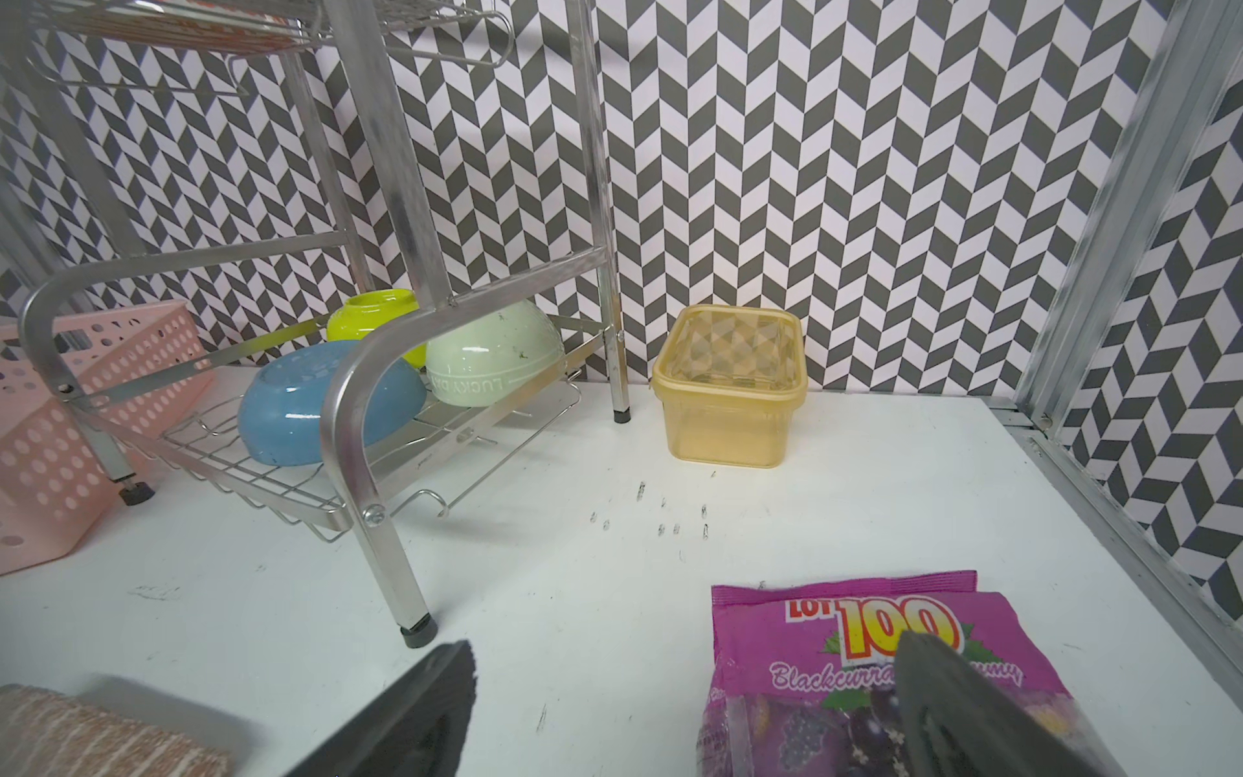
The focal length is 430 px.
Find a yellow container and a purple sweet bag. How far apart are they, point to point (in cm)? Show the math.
Yellow container: at (709, 395), depth ≈ 30.5 cm
Purple sweet bag: at (800, 713), depth ≈ 15.8 cm
Offset in the image plane ≈ 11.1 cm
Depth offset = 30.5 - 15.8 = 14.7 cm
Straight-line distance = √(offset in the image plane² + depth offset²) = √(11.1² + 14.7²) = 18.4 cm
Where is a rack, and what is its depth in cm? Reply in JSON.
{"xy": [343, 495], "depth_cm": 19.5}
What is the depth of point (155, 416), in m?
0.411
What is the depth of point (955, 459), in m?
0.352
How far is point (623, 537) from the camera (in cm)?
29.6
